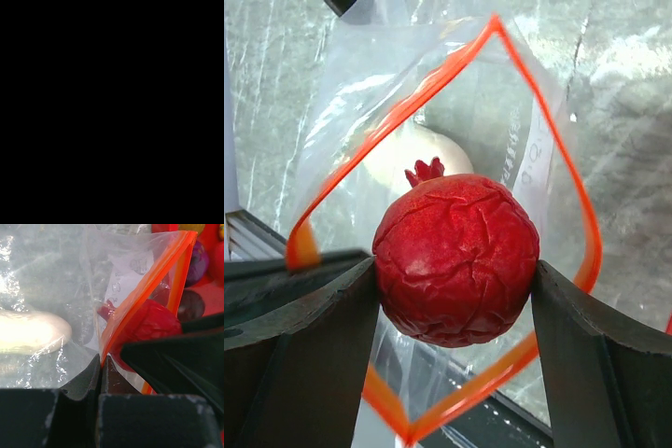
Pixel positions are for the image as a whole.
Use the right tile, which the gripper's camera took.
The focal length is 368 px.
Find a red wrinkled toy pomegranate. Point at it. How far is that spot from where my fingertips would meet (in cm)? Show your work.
Where the fingertips would meet: pixel (455, 267), depth: about 14.9 cm
Red wrinkled toy pomegranate: pixel (456, 256), depth: about 11.6 cm
Ahead = object depth - fingertip depth = 11.6 - 14.9 = -3.3 cm
Right of the fingertips: about 0.2 cm
Down from the fingertips: about -0.7 cm
Straight-line distance = sqrt(ahead^2 + right^2 + down^2) = sqrt((-3.3)^2 + 0.2^2 + (-0.7)^2) = 3.4 cm
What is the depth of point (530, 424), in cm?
33.5
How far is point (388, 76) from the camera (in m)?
0.329
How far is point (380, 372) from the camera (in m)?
0.454
